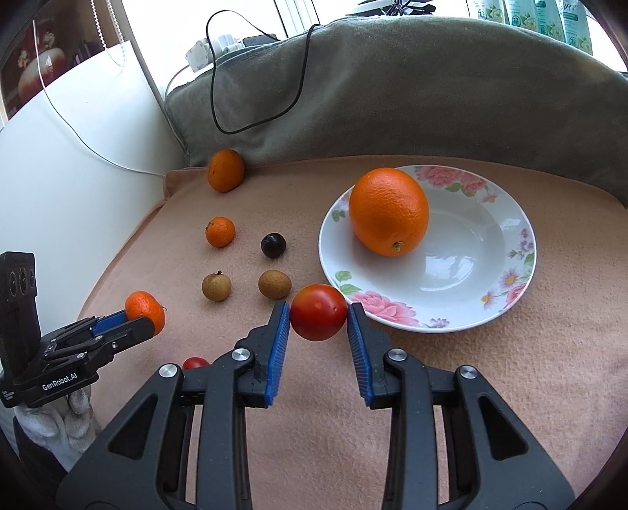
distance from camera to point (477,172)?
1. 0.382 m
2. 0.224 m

2

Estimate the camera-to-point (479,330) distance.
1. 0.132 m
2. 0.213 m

1

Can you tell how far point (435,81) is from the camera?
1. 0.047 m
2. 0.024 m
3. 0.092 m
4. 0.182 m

4

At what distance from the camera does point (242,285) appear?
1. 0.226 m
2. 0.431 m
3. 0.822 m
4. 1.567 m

1

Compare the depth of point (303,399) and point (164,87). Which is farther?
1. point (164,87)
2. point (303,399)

1

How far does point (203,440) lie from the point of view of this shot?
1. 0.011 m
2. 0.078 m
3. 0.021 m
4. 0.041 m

4

